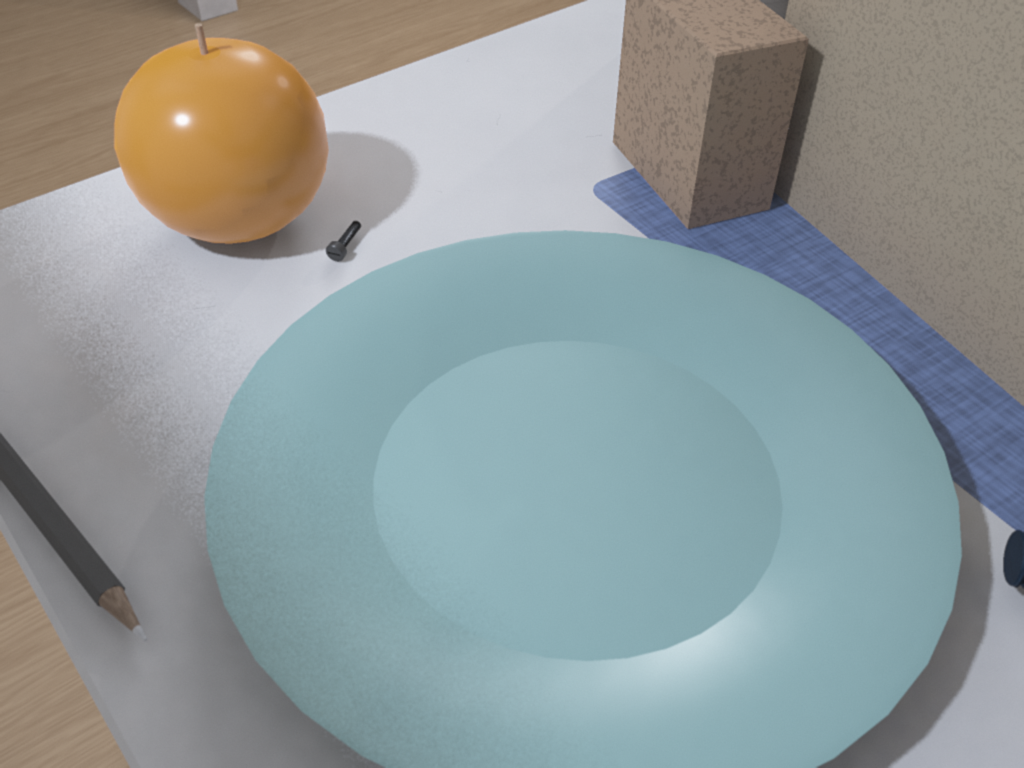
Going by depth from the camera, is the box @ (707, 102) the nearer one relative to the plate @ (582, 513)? No
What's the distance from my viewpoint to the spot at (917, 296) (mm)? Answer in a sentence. The spot at (917, 296) is at a depth of 355 mm.
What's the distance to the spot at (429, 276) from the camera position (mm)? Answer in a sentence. From the lens, the spot at (429, 276) is about 347 mm away.
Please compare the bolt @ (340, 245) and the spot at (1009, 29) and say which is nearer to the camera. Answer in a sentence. Measured from the camera, the closer of the bolt @ (340, 245) and the spot at (1009, 29) is the spot at (1009, 29).
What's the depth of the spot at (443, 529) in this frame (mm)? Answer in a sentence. Relative to the camera, the spot at (443, 529) sits at a depth of 284 mm.
